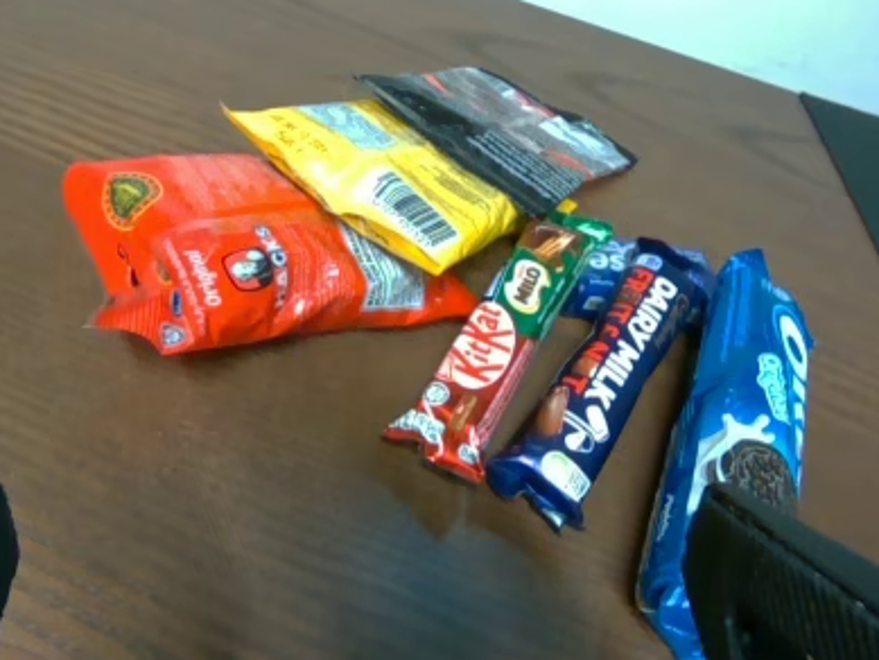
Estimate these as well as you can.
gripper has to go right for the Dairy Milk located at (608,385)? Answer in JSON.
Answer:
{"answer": true}
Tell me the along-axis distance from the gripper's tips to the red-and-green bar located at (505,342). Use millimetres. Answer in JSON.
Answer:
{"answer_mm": 164}
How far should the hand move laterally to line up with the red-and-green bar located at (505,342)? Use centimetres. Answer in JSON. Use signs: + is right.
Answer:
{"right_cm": 6.1}
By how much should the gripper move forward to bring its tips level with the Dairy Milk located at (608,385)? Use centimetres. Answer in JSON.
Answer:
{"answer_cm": 15.5}
